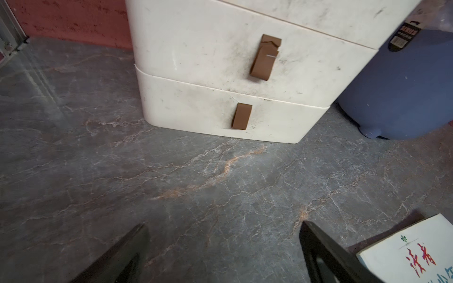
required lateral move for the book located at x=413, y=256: right
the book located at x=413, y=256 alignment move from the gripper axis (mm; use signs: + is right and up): [241, -129]
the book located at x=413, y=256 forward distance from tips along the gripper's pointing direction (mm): 55
